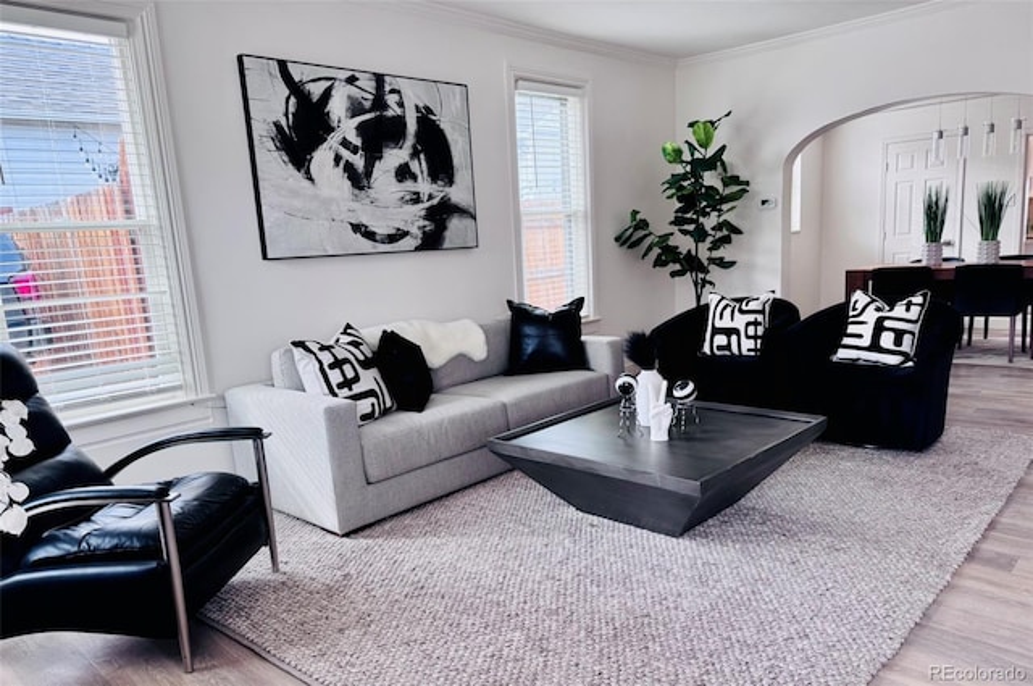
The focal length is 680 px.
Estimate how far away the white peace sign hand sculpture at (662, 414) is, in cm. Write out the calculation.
Opposite edges: (662, 380), (660, 442)
Physical size: about 25.7 cm
Apparent size = sqrt((662 - 660)^2 + (442 - 380)^2) = 62 px
Depth = focal length * physical size / apparent size = 680 * 25.7 / 62 = 281.9 cm
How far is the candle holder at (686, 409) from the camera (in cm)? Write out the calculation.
Opposite edges: (682, 379), (684, 432)
Physical size: about 23.7 cm
Apparent size = sqrt((684 - 682)^2 + (432 - 379)^2) = 53 px
Depth = focal length * physical size / apparent size = 680 * 23.7 / 53 = 304.1 cm
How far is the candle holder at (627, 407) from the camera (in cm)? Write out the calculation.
Opposite edges: (625, 373), (625, 434)
Physical size: about 28.1 cm
Apparent size = 434 - 373 = 61 px
Depth = focal length * physical size / apparent size = 680 * 28.1 / 61 = 313.2 cm
